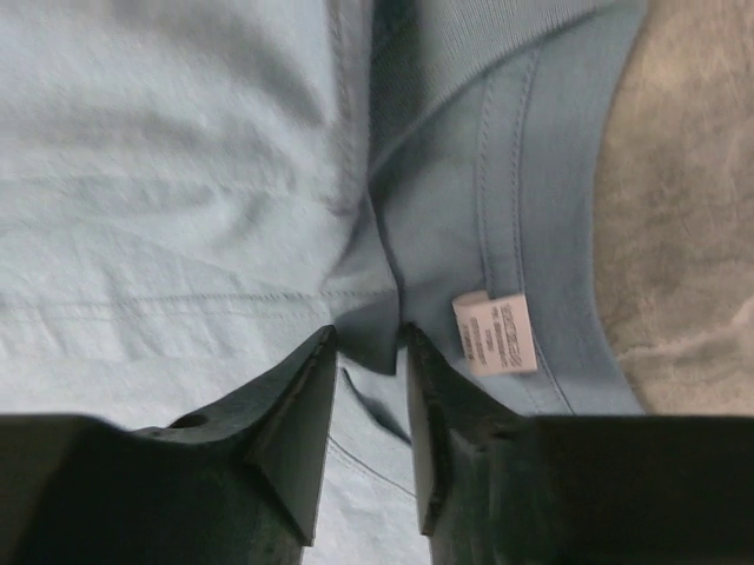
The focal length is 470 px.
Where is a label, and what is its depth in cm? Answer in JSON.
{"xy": [493, 326], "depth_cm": 13.8}
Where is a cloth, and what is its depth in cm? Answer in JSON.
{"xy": [207, 203], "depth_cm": 10.9}
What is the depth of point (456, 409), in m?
0.082
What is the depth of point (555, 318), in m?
0.136
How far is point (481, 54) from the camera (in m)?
0.108
